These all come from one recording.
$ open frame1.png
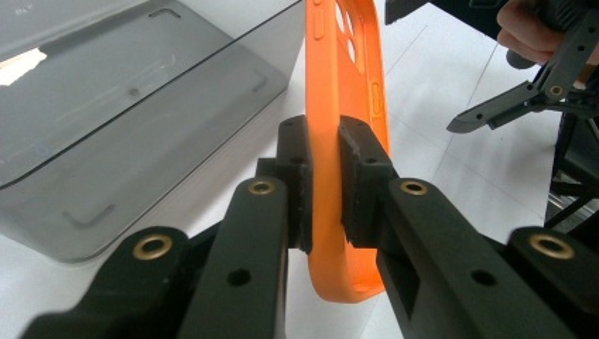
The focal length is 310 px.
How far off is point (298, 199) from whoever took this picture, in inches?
3.5 in.
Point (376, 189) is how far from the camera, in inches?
3.4 in.
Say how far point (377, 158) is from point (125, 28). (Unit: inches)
11.3 in.
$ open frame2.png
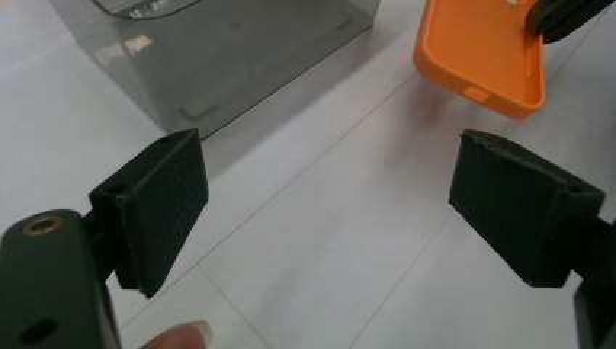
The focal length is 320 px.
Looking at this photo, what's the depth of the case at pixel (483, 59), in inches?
7.3 in.
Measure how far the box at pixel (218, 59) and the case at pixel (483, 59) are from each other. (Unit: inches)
6.1 in.
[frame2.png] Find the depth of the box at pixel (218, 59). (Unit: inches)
7.1 in.
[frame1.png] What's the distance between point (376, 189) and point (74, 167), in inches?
4.4 in.
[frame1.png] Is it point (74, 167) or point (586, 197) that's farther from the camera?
Point (586, 197).
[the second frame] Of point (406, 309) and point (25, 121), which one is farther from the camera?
Point (25, 121).
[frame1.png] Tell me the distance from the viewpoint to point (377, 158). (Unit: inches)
3.4 in.
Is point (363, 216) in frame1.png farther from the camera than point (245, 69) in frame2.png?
No.
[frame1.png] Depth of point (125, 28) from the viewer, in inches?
10.8 in.
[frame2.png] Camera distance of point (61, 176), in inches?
8.0 in.
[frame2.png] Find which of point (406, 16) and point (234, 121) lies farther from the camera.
Point (406, 16).
